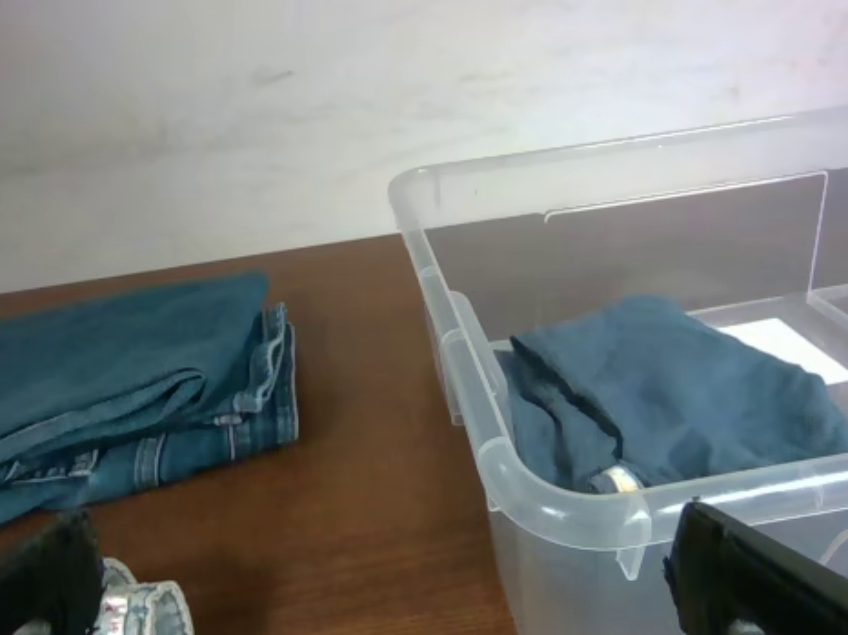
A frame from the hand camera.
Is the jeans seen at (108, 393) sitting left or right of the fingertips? left
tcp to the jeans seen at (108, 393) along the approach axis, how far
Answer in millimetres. 208
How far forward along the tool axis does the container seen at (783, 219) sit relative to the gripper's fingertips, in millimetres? 324
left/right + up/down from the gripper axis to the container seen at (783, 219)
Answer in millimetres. right: 269 and down: 37
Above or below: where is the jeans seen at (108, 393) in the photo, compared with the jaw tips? above
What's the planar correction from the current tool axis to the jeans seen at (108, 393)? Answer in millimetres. left: 158 and down: 105
